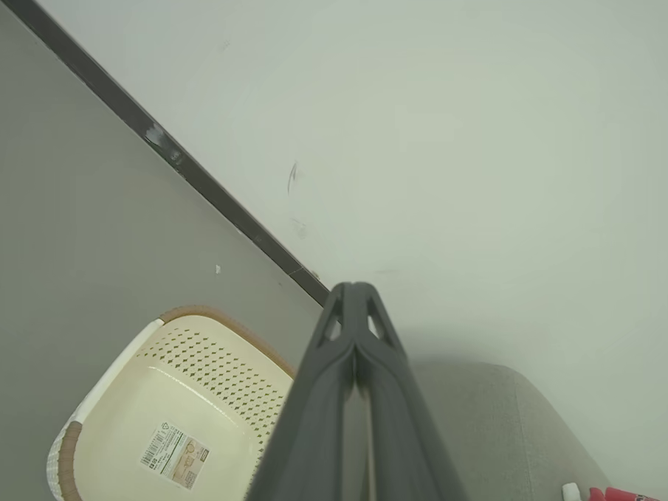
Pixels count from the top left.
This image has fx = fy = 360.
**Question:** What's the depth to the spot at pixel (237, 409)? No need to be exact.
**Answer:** Around 0.54 m

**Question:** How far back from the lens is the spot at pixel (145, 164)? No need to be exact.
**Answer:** Around 0.63 m

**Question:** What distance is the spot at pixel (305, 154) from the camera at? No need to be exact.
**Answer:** Around 0.60 m

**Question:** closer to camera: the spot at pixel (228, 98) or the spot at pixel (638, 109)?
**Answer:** The spot at pixel (638, 109)

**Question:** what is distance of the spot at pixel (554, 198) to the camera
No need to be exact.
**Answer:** Around 0.53 m

